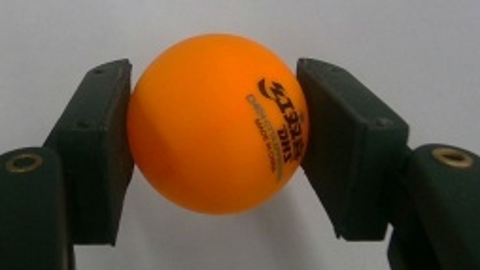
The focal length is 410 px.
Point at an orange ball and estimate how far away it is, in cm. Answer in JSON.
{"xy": [216, 116], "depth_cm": 8.5}
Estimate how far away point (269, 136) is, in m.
0.09
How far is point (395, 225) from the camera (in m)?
0.08
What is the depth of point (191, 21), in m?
0.15
